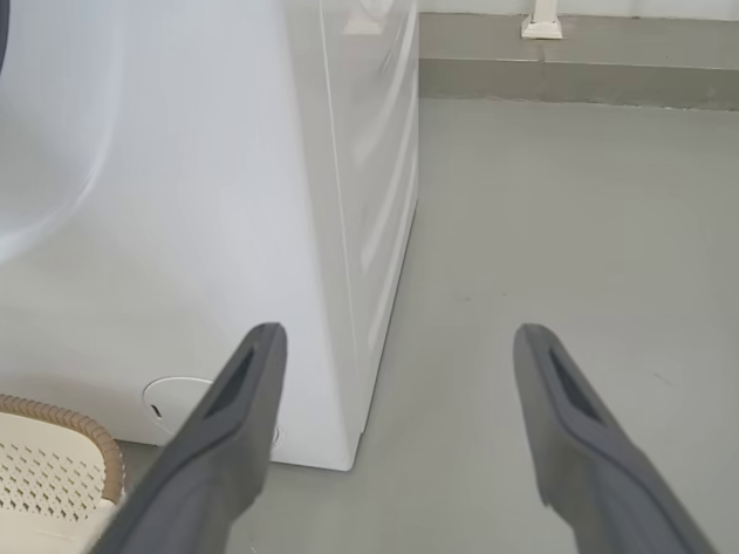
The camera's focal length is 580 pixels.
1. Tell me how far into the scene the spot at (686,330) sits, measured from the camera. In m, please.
0.611 metres.
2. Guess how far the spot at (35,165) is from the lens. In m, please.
0.336 metres.
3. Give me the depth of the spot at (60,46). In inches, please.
11.2 inches.
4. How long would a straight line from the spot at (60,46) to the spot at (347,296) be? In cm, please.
21.7 centimetres.
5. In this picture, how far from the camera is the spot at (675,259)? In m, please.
0.700 metres.
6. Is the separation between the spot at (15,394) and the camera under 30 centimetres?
No.
